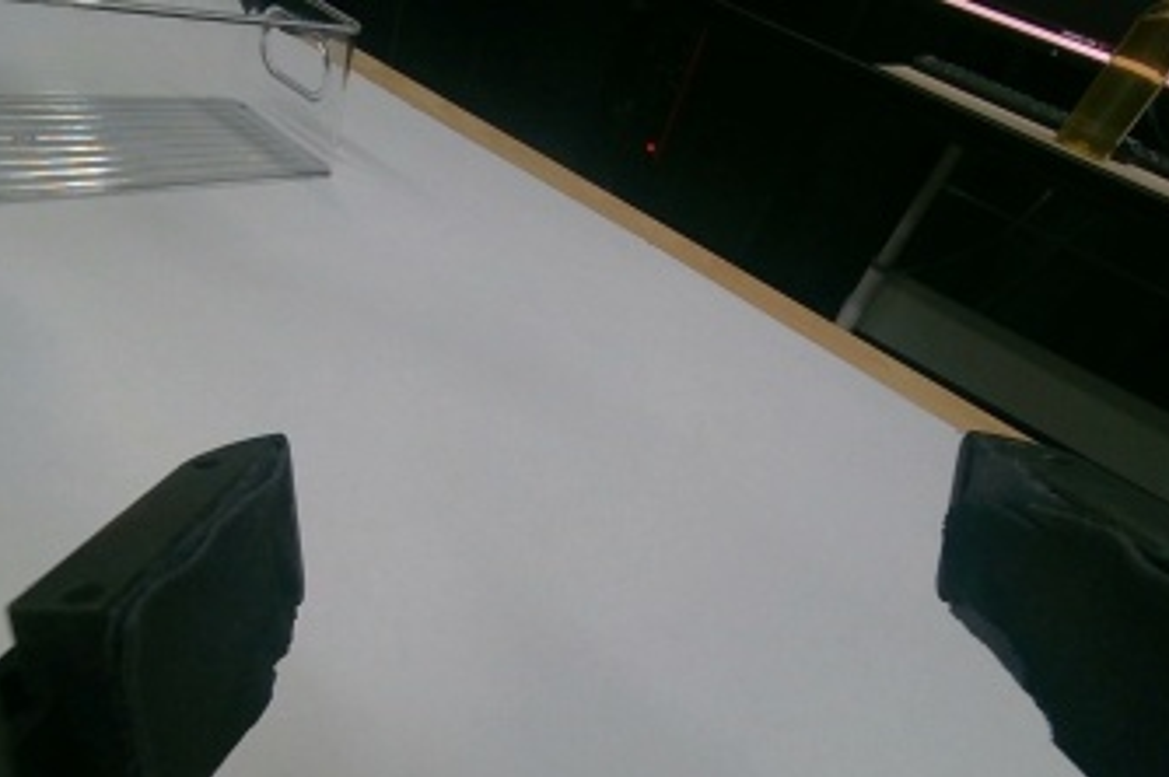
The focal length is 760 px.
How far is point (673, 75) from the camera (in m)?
1.789
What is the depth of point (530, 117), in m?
1.574
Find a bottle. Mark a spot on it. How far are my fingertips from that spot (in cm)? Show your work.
Where the fingertips would meet: pixel (615, 464), depth: about 11.2 cm
Bottle: pixel (1100, 131), depth: about 103.2 cm
Forward = object depth - fingertip depth = 103.2 - 11.2 = 92.0 cm
Right of the fingertips: about 73.7 cm
Down from the fingertips: about -40.1 cm
Distance = sqrt(forward^2 + right^2 + down^2) = sqrt(92.0^2 + 73.7^2 + (-40.1)^2) = 124.5 cm
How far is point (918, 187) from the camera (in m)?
1.501
